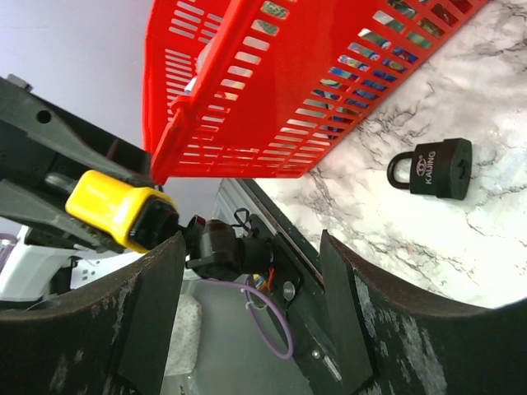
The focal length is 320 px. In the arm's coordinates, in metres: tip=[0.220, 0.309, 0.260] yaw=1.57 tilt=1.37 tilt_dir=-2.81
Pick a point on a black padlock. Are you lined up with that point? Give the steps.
Black padlock: pixel (441, 164)
Going straight down, the gripper lands at: (502, 266)
Error right in the image ≈ -0.018 m
Error up in the image ≈ 0.094 m
Image right, in the arm's axes = (cos(yaw), sin(yaw)) = (cos(1.57), sin(1.57)) = (0.001, 1.000)
Image up, in the arm's axes = (-sin(yaw), cos(yaw)) = (-1.000, 0.001)
Move = error right × image right + error up × image up = -0.018 × (0.001, 1.000) + 0.094 × (-1.000, 0.001) = (-0.094, -0.018) m
Target = tip + move = (0.220, 0.309) + (-0.094, -0.018) = (0.126, 0.291) m
Length of the move = √((-0.094)² + (-0.018)²) = 0.096 m
Lined up (within 0.02 m)? 0.096 ≥ 0.02, so no
